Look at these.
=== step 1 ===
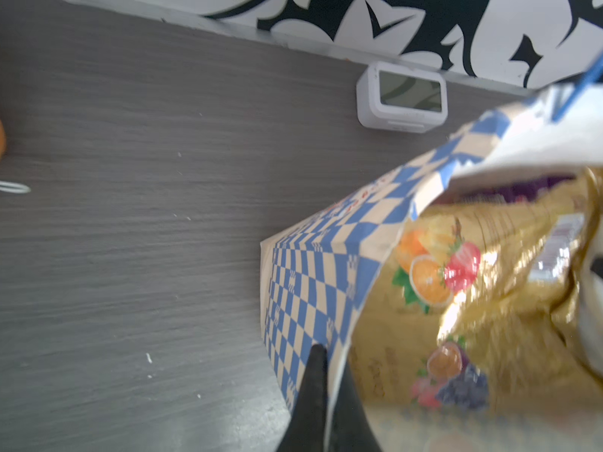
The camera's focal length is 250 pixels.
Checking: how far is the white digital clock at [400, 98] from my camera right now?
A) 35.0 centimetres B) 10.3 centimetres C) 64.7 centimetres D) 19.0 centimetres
A
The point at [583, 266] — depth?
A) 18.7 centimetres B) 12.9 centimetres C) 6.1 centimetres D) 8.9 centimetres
A
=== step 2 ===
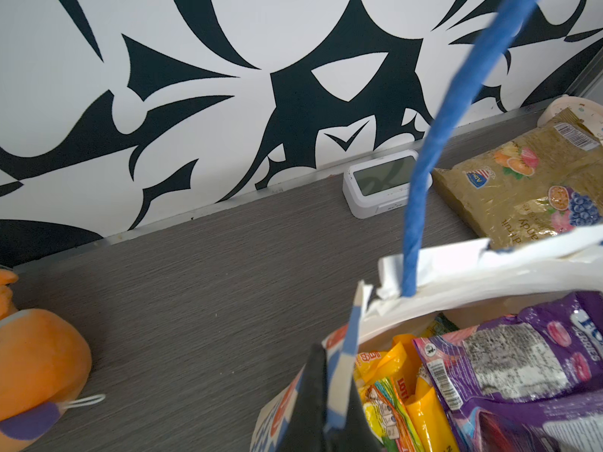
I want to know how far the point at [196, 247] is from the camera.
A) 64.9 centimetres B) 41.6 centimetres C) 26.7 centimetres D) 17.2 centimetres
B
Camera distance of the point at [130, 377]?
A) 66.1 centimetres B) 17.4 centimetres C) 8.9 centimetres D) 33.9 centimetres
D
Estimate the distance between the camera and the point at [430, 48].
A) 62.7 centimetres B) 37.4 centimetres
B
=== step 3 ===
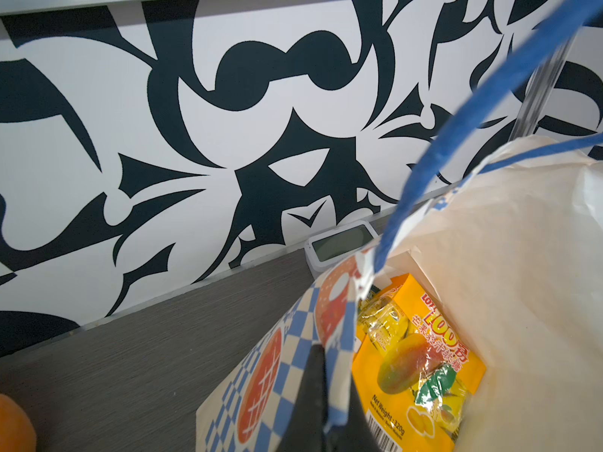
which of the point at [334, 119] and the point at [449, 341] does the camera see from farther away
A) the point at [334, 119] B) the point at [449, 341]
A
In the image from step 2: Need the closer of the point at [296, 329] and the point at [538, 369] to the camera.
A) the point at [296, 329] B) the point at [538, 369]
B
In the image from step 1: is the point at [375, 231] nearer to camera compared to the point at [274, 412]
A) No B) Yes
B
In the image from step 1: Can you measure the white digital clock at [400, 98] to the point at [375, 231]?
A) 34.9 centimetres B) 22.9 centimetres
A
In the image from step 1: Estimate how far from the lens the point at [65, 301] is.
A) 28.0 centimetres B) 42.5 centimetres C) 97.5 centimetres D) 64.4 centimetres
A
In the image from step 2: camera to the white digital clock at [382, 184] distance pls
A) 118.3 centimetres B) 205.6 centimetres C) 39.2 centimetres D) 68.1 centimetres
C
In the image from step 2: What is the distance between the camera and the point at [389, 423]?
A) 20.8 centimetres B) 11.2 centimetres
A
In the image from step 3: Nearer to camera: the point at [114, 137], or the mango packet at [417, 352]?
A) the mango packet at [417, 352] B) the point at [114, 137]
A
